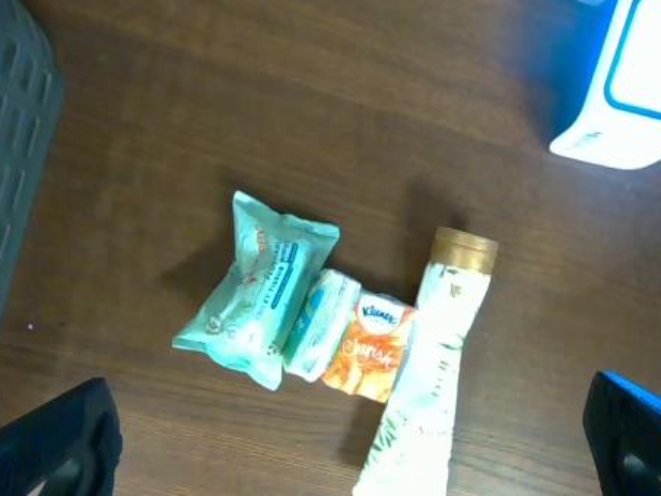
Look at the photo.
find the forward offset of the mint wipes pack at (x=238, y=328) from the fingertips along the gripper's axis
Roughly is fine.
0.19 m

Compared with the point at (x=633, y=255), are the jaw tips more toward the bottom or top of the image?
Bottom

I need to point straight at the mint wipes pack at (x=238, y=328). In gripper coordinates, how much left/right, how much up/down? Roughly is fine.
Left: 0.08 m, down: 0.13 m

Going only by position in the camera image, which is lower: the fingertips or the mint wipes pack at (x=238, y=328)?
The fingertips

